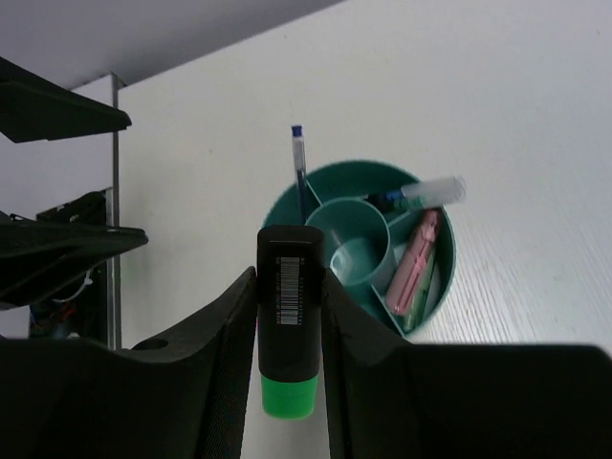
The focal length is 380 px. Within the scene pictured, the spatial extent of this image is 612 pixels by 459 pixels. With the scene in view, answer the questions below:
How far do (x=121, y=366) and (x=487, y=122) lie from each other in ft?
1.37

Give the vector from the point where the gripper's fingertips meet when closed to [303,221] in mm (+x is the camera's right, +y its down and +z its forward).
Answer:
(4, -28, 163)

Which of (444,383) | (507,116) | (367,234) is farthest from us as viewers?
(507,116)

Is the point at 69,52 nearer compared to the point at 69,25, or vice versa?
the point at 69,25

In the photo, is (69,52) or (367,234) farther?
(69,52)

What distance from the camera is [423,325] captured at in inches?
9.67

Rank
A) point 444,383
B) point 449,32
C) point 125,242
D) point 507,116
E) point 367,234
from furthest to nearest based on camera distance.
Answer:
point 449,32 > point 507,116 > point 367,234 > point 125,242 > point 444,383

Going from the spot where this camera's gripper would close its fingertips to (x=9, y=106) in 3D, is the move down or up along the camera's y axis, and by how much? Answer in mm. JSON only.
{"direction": "up", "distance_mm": 93}

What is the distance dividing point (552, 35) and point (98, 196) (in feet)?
1.83

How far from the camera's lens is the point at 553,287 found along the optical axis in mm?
321

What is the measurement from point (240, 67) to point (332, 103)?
0.14 m

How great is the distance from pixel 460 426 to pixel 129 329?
1.474ft

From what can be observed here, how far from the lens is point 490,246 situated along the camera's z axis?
345 millimetres

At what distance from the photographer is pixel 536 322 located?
31.6 centimetres

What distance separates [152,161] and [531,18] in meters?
0.47

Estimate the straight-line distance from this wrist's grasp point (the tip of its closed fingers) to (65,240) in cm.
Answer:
12.7

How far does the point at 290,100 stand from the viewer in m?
0.45

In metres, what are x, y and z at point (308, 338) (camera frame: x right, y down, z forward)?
(0.001, 0.041, 0.149)

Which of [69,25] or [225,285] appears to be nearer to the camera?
[225,285]

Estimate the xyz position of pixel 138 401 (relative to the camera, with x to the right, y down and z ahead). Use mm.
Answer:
(-22, 21, 48)

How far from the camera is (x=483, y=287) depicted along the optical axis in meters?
0.34

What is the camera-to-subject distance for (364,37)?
0.45m

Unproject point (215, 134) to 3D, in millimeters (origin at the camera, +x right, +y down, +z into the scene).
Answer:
(-113, -126, 468)

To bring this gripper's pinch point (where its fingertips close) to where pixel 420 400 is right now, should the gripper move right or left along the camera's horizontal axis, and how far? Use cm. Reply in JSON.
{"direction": "right", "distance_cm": 1.6}

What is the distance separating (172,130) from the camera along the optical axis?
489 millimetres

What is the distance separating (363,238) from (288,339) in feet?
0.57

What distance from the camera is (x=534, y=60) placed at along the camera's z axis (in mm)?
389
